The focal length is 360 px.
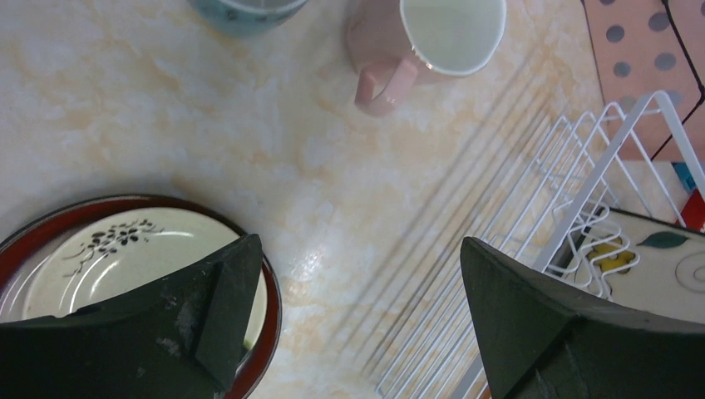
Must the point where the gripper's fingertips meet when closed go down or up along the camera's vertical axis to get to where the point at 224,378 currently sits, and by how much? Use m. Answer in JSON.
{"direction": "down", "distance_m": 0.036}

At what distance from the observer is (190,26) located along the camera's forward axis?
262 mm

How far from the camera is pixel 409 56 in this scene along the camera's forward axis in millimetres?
223

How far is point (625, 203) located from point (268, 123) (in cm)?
52.0

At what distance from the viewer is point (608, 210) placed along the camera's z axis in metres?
0.433

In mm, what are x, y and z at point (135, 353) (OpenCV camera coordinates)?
(-42, 29, 67)

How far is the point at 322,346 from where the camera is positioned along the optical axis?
1.136ft

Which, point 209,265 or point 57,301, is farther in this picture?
point 57,301

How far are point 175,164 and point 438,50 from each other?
20.6 cm

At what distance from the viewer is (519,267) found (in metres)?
0.108

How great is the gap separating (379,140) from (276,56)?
0.381 feet

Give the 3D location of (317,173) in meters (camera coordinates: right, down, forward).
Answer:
(-0.036, -0.023, 0.319)

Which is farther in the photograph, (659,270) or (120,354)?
(659,270)

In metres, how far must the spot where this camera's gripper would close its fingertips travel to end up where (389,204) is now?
0.208

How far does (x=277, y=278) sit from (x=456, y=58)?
0.746ft

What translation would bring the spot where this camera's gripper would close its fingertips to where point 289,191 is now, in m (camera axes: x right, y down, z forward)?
(-0.059, -0.026, 0.161)

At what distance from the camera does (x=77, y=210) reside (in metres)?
0.231

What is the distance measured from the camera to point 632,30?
0.398 m

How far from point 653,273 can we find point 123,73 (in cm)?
54.2

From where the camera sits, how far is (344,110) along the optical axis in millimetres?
321

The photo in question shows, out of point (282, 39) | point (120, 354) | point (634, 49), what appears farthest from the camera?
point (634, 49)

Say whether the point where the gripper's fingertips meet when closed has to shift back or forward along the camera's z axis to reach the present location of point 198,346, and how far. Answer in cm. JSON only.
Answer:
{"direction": "back", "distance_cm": 5.7}

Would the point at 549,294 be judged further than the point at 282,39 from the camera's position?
No

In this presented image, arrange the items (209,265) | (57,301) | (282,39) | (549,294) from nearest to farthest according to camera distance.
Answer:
(549,294), (209,265), (57,301), (282,39)

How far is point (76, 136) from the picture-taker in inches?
9.56

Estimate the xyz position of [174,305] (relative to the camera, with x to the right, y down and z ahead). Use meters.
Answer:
(-0.042, 0.024, 0.081)

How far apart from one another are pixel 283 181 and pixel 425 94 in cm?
16.3
